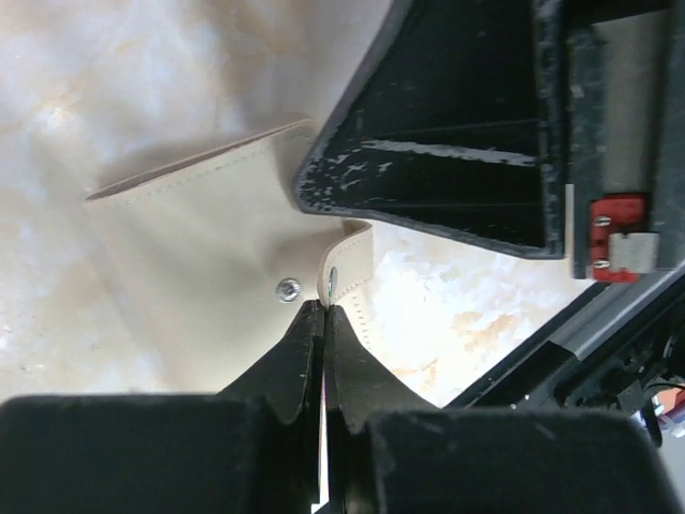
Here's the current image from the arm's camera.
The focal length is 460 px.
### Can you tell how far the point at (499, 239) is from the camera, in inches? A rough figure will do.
4

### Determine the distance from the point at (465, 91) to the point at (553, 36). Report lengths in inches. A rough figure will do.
1

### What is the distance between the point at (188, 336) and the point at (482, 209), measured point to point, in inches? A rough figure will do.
4

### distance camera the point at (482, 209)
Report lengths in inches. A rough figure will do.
5

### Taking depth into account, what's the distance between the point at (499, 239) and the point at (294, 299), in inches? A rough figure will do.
3

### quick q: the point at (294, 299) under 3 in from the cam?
No.

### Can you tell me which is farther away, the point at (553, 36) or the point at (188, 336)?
point at (188, 336)

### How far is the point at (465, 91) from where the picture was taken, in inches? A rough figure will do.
4

